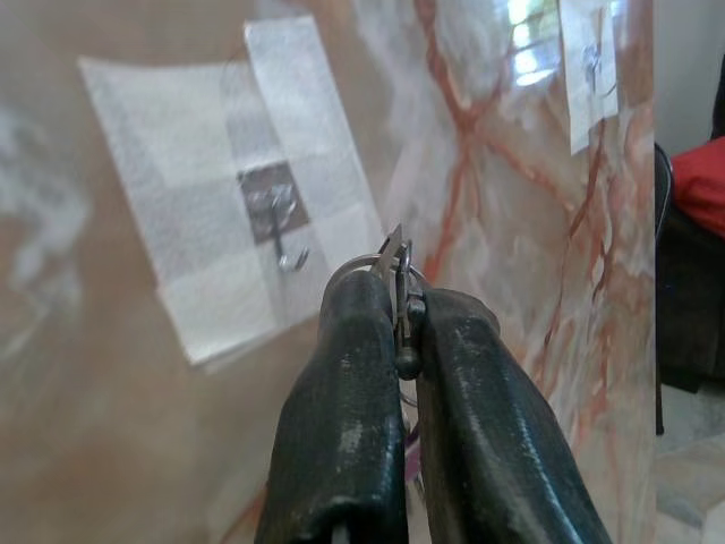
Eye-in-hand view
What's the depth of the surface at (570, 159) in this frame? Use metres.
0.316 metres
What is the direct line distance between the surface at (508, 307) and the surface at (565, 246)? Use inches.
3.4 inches
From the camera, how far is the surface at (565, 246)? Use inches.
12.8 inches
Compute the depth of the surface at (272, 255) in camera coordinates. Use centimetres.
15.5 centimetres
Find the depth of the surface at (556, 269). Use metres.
0.319 metres
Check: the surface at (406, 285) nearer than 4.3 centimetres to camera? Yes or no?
No
